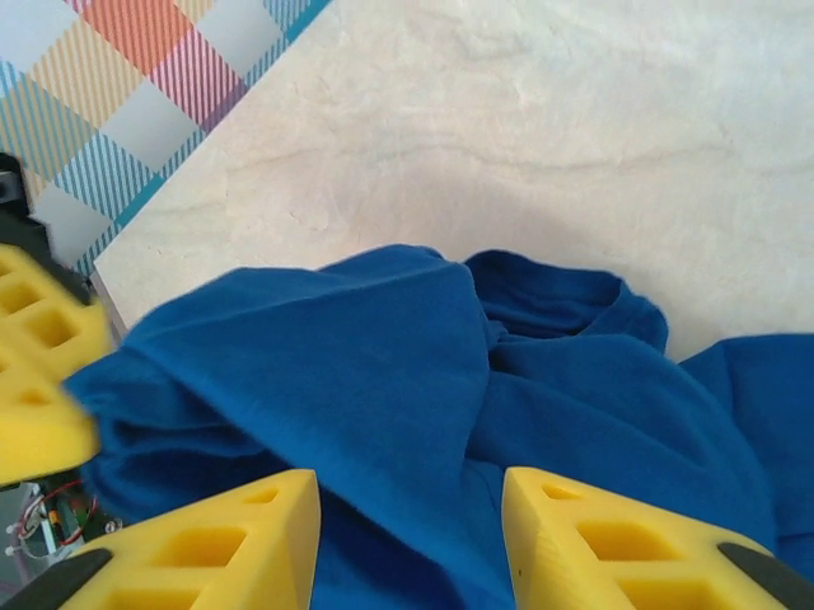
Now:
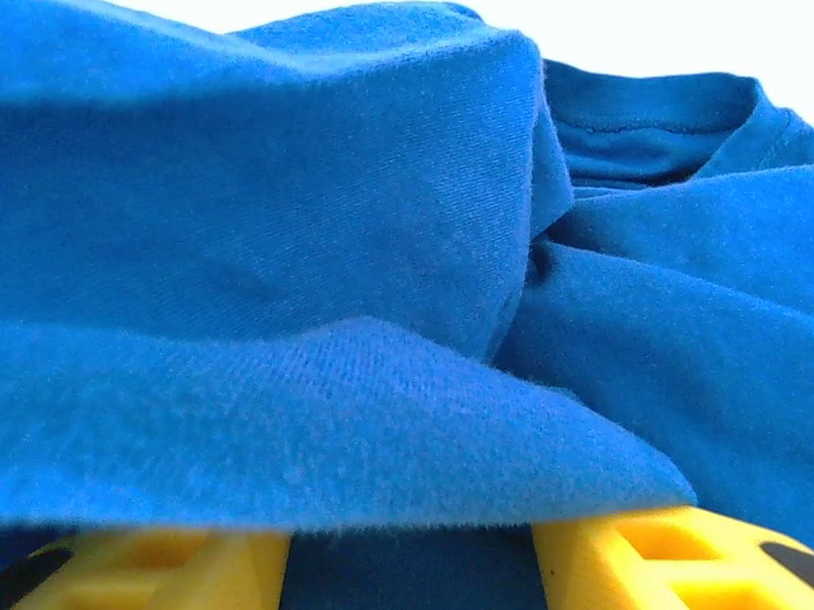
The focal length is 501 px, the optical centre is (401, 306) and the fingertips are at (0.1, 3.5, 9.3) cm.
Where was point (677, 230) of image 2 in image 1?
[551, 363]
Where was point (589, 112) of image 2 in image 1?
[535, 286]
